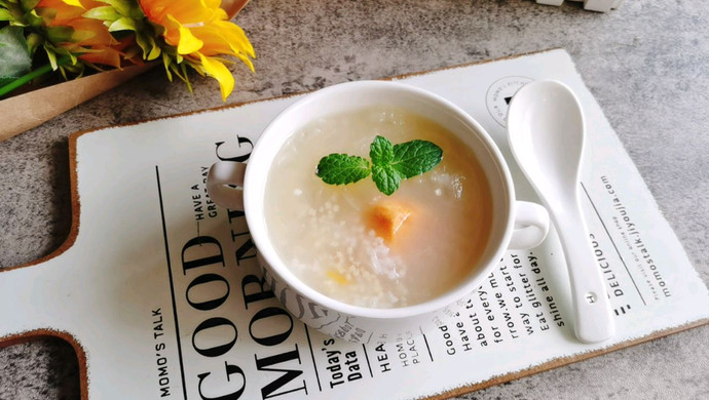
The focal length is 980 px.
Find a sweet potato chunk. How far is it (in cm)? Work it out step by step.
Pixel: (387, 220)
Opposite edges: (370, 228), (408, 208)
Size in pixels = √((408 − 370)² + (228 − 208)²) = 43 px
Actual size ≈ 1.9 cm
Depth = focal length × actual size ÷ size in pixels = 980 × 1.9 ÷ 43 = 43.3 cm
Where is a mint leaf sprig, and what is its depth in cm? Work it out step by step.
Pixel: (381, 164)
Opposite edges: (315, 173), (442, 155)
Size in pixels = √((442 − 315)² + (173 − 155)²) = 128 px
Actual size ≈ 5.7 cm
Depth = focal length × actual size ÷ size in pixels = 980 × 5.7 ÷ 128 = 43.6 cm
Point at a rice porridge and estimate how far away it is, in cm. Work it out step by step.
Pixel: (375, 222)
Opposite edges: (266, 195), (488, 232)
Size in pixels = √((488 − 266)² + (232 − 195)²) = 225 px
Actual size ≈ 10.0 cm
Depth = focal length × actual size ÷ size in pixels = 980 × 10.0 ÷ 225 = 43.6 cm
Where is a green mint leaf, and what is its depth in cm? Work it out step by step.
Pixel: (342, 168)
Opposite edges: (315, 171), (370, 168)
Size in pixels = √((370 − 315)² + (171 − 168)²) = 55 px
Actual size ≈ 2.4 cm
Depth = focal length × actual size ÷ size in pixels = 980 × 2.4 ÷ 55 = 42.8 cm
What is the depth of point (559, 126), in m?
0.510
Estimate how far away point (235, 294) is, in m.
0.467
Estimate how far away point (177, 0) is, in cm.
47.0
